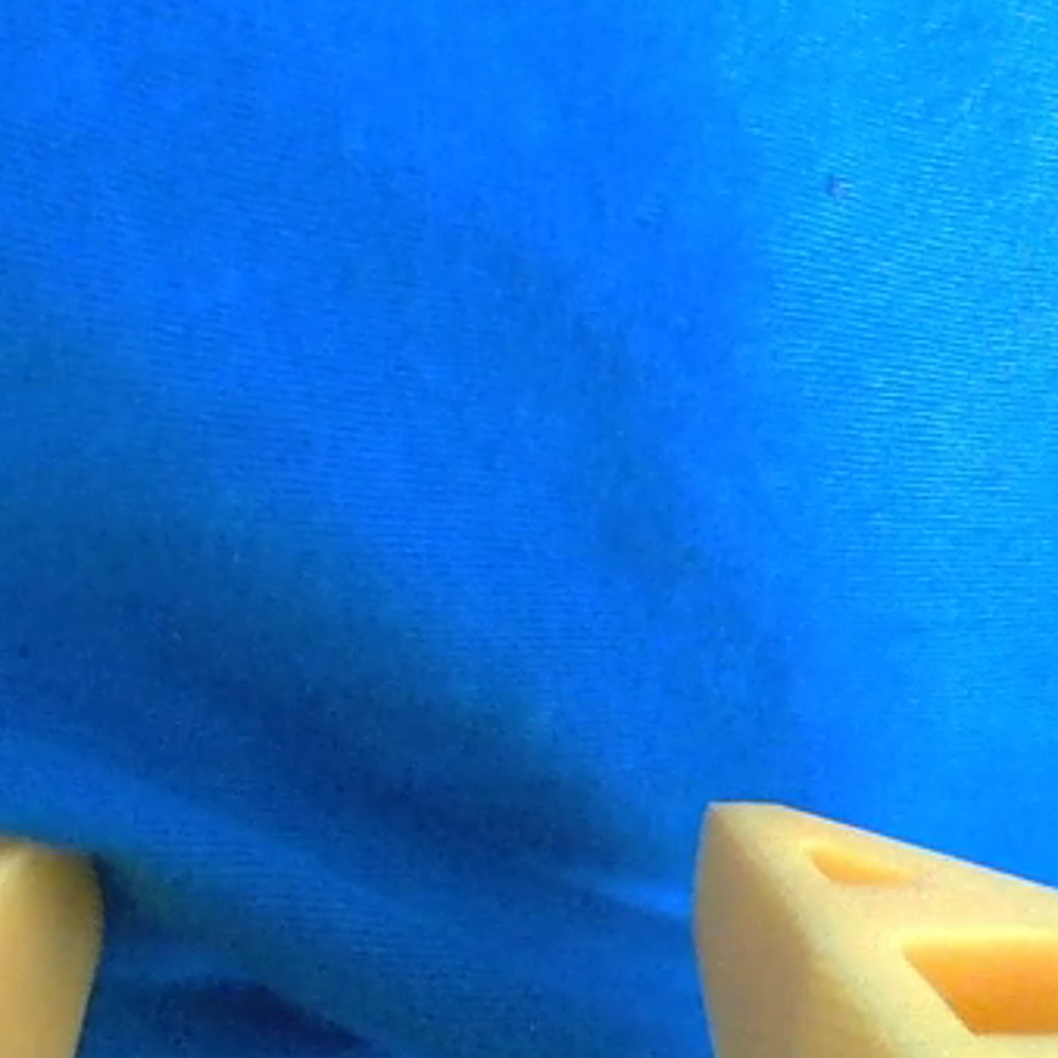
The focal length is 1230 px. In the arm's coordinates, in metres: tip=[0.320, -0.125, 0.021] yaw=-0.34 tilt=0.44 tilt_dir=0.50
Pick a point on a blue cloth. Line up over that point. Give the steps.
Blue cloth: pixel (360, 285)
Going straight down, the gripper lands at: (381, 863)
Offset right in the image ≈ -0.002 m
Offset up in the image ≈ 0.045 m
Image right, in the arm's axes = (cos(yaw), sin(yaw)) = (cos(-0.34), sin(-0.34)) = (0.943, -0.333)
Image up, in the arm's axes = (-sin(yaw), cos(yaw)) = (0.333, 0.943)
Move = offset right × image right + offset up × image up = -0.002 × (0.943, -0.333) + 0.045 × (0.333, 0.943) = (0.013, 0.043) m
Target = tip + move = (0.320, -0.125) + (0.013, 0.043) = (0.333, -0.082) m
Distance to move = √(0.013² + 0.043²) = 0.045 m
Already lined up (within 0.02 m)? 0.045 ≥ 0.02, so no
